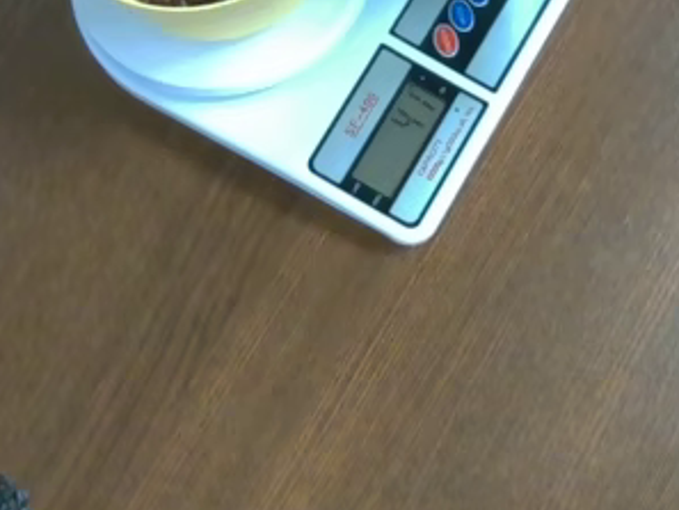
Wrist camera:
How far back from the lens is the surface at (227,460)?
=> 324 millimetres
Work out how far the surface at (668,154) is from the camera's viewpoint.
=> 334 millimetres
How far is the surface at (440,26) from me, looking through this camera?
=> 340 millimetres
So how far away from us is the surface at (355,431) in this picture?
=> 321 millimetres
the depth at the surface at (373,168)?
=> 328 millimetres
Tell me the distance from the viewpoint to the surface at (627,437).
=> 307 millimetres
